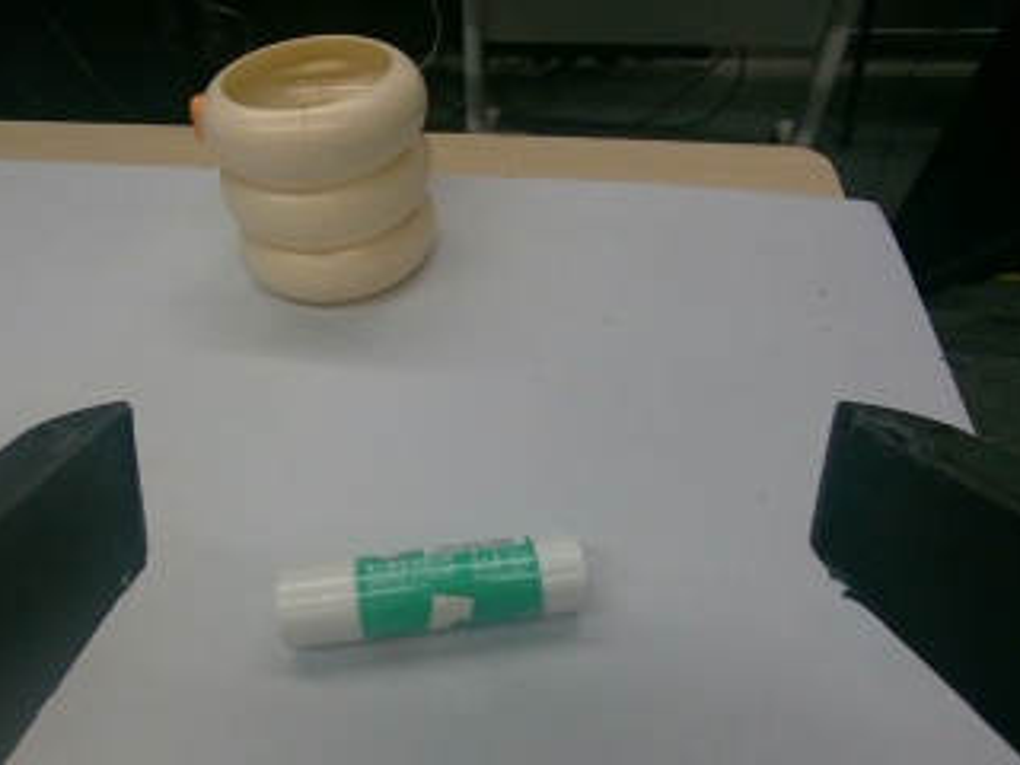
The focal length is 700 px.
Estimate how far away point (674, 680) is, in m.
0.21
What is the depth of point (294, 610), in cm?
21.4
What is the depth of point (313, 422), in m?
0.30
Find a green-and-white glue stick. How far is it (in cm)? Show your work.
Position in the image: (428, 584)
Opposite edges: (279, 609), (589, 573)
Apparent size = √((589 - 279)² + (609 - 573)²) = 312 px
Actual size ≈ 9.6 cm
Distance = focal length × actual size / apparent size = 700 × 9.6 / 312 = 21.5 cm
